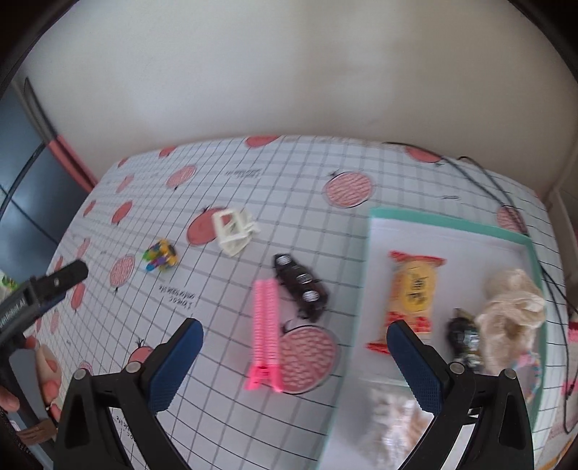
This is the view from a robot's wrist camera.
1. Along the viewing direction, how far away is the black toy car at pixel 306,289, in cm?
18.8 cm
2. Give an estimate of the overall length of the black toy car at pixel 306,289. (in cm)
6.7 cm
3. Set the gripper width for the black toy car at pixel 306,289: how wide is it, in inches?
1.1 in
